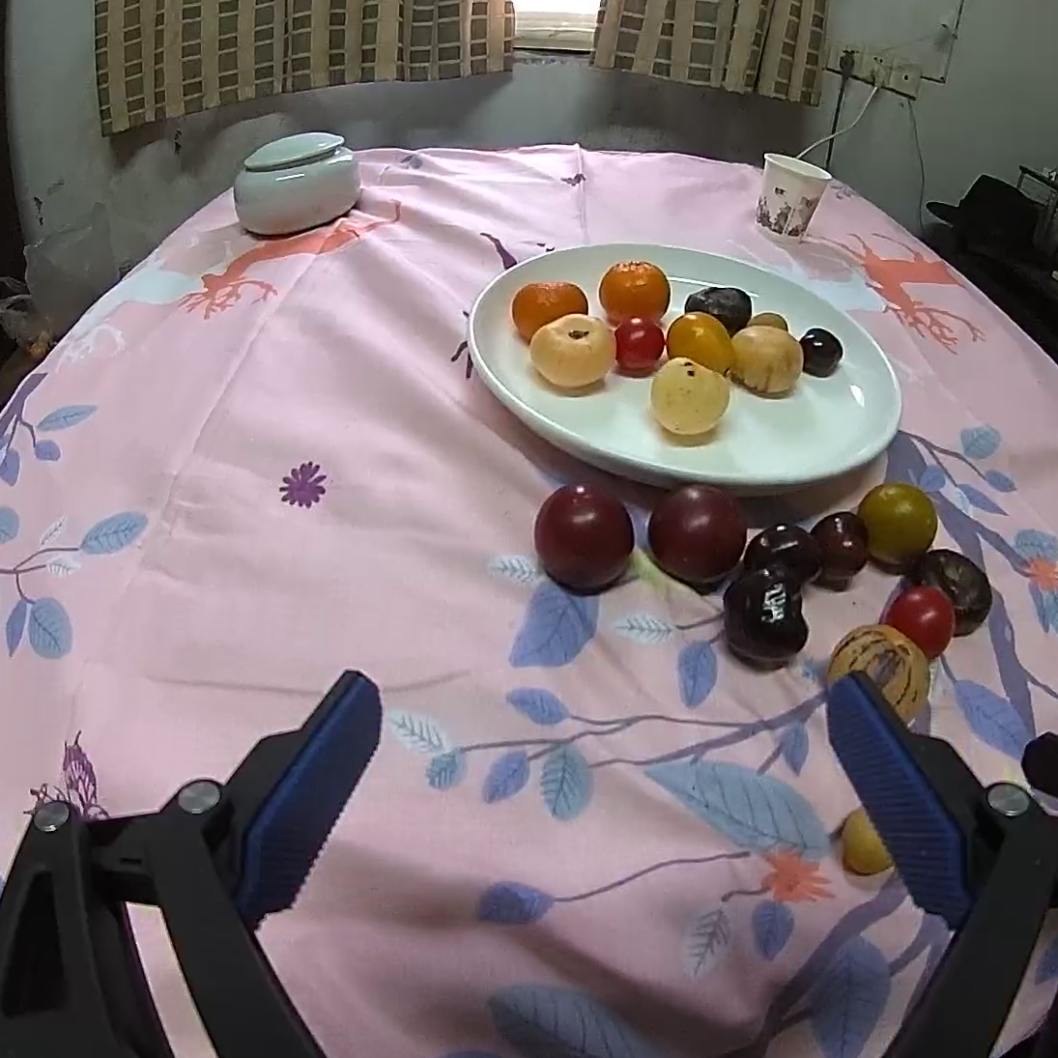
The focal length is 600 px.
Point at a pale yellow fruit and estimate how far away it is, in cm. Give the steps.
Location: (690, 395)
Endpoints: (652, 382), (721, 416)
Span in pixels = sqrt((721 - 652)**2 + (416 - 382)**2) = 77 px
Physical span ~ 3.9 cm
Distance from the camera = focal length * physical span / span in pixels = 600 * 3.9 / 77 = 30.4 cm
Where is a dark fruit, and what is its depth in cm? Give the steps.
Location: (583, 535)
Endpoints: (567, 586), (599, 489)
Span in pixels = sqrt((599 - 567)**2 + (586 - 489)**2) = 102 px
Physical span ~ 4.0 cm
Distance from the camera = focal length * physical span / span in pixels = 600 * 4.0 / 102 = 23.5 cm
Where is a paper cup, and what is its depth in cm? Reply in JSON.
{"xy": [792, 186], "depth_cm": 50.4}
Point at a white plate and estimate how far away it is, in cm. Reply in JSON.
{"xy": [841, 421], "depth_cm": 33.1}
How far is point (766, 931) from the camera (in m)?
0.135
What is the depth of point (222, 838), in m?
0.062
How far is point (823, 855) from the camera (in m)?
0.168
